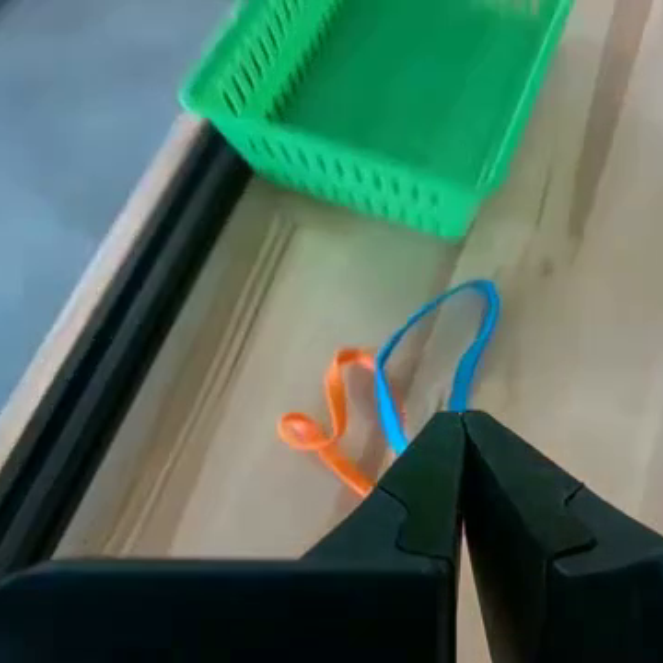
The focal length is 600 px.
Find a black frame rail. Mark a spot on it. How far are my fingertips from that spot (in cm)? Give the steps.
Where the fingertips would meet: at (466, 440), depth ≈ 11.0 cm
Black frame rail: at (32, 498), depth ≈ 19.1 cm
Ahead = object depth - fingertip depth = 19.1 - 11.0 = 8.1 cm
Right of the fingertips ≈ -13.2 cm
Down from the fingertips ≈ 3.3 cm
Distance = √(ahead² + right² + down²) = √(8.1² + (-13.2)² + 3.3²) = 15.8 cm
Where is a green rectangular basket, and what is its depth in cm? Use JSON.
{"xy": [367, 94], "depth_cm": 26.3}
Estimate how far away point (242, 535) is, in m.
0.202
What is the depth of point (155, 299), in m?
0.216
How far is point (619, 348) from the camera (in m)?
0.222
